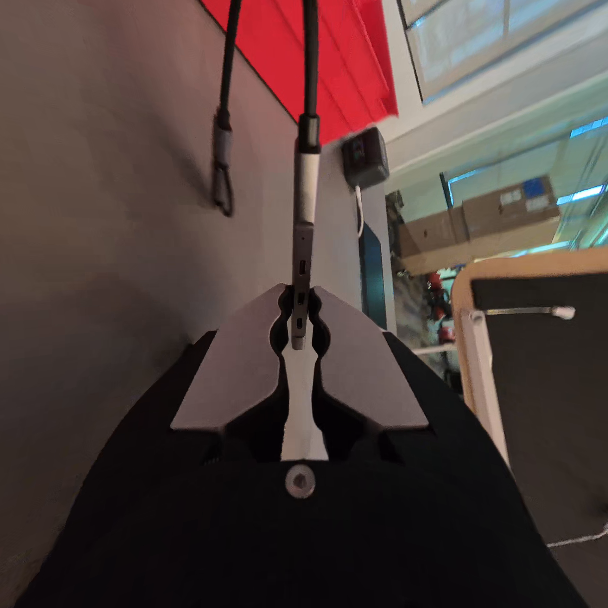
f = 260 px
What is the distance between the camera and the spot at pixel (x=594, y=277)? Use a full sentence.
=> The distance from the camera to the spot at pixel (x=594, y=277) is 26.6 centimeters.
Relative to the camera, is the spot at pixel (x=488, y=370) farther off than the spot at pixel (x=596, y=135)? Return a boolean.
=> False
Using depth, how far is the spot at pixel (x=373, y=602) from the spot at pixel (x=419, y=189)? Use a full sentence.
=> The spot at pixel (x=419, y=189) lies at a distance from the spot at pixel (x=373, y=602) of about 451.5 centimeters.
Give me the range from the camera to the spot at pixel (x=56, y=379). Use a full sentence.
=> In this image, the depth of the spot at pixel (x=56, y=379) is roughly 10.4 centimeters.
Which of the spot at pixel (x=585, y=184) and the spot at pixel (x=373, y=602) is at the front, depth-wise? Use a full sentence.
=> Of the two, the spot at pixel (x=585, y=184) and the spot at pixel (x=373, y=602), the one nearest the camera is the spot at pixel (x=373, y=602).
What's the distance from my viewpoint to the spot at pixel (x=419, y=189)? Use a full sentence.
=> The camera's distance to the spot at pixel (x=419, y=189) comes out to 382.3 centimeters.
